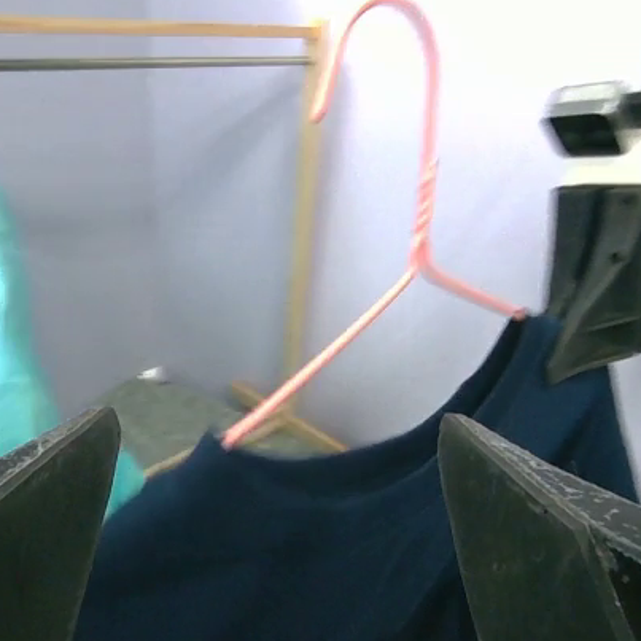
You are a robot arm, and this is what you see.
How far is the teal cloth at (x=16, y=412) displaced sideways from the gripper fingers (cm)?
Relative to the jaws, the side-to-side position of the teal cloth at (x=16, y=412) is 17.6cm left.

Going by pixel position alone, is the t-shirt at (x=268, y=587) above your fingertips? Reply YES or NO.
NO.

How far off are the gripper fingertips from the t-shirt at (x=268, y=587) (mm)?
From the fingertips, the distance to the t-shirt at (x=268, y=587) comes to 133mm.

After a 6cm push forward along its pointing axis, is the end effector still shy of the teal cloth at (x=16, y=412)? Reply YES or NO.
YES

